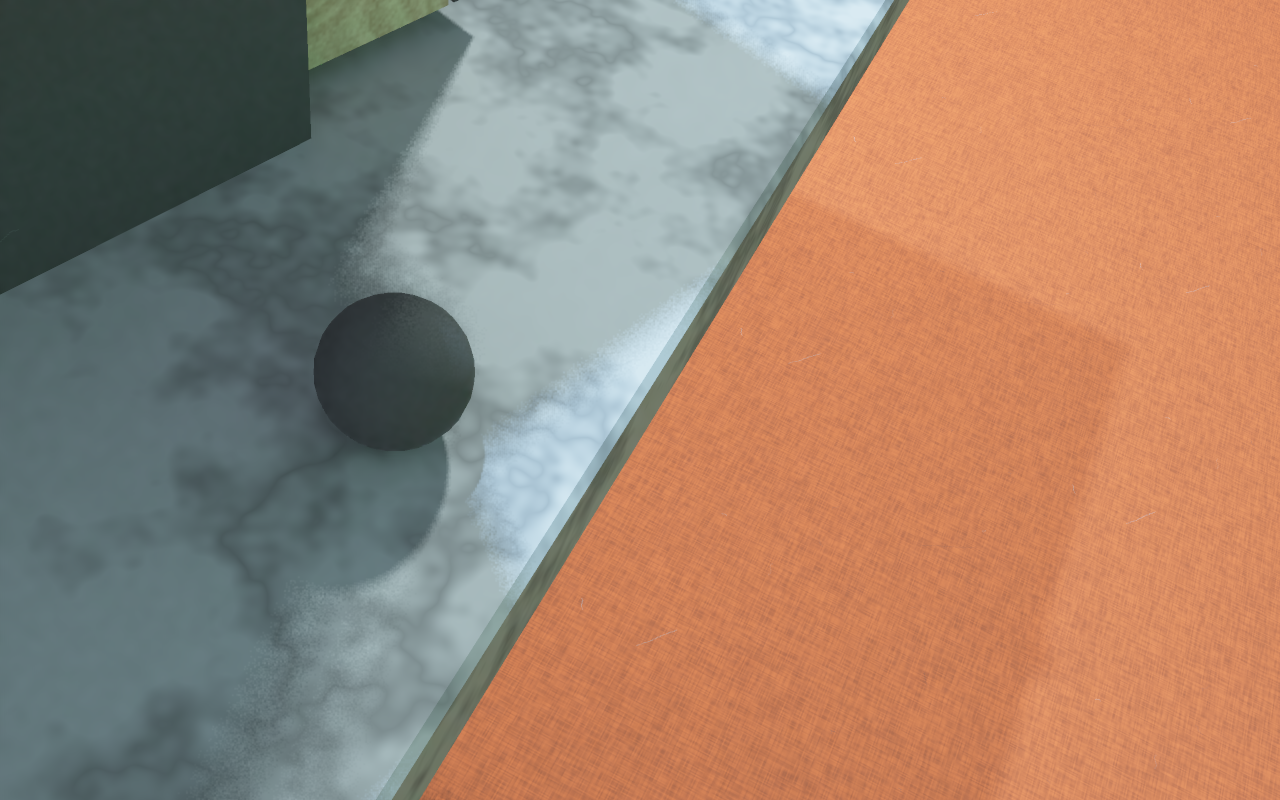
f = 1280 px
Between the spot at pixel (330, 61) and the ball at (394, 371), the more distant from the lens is the spot at pixel (330, 61).
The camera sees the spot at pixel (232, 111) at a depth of 28.4 centimetres.
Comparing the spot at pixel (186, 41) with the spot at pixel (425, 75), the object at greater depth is the spot at pixel (425, 75).
